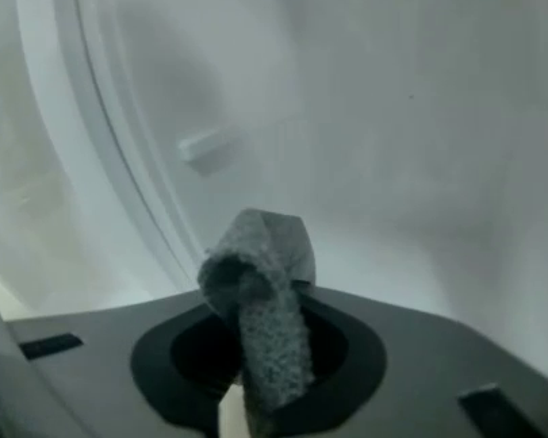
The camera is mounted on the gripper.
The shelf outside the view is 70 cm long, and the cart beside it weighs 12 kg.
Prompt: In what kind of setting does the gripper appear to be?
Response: The gripper appears to be in front of a smooth, pale, whitish surface with a curved rim on the left.

Prompt: How far does the spot at x=433, y=68 lie from the point of view of this shot (inches)? Answer in a sentence.
Response: It's roughly 3.9in from the lens.

Prompt: Camera distance of the white inner wall at x=399, y=106 (inches)? Answer in a sentence.
Response: The white inner wall at x=399, y=106 sits about 4.9in away.

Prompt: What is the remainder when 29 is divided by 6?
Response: The remainder is 5.

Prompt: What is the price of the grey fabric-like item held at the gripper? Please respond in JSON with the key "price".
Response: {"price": "cannot be determined from the photo"}

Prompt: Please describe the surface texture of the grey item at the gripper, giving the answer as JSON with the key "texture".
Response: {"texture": "fuzzy and speckled"}

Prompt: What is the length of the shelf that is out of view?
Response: The shelf is 70 cm long.

